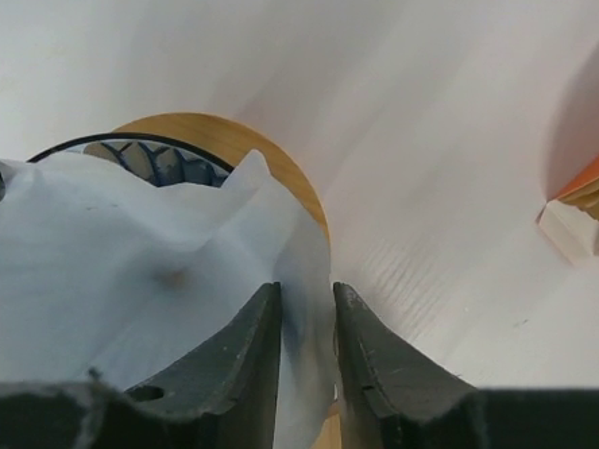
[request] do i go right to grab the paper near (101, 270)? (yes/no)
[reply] no
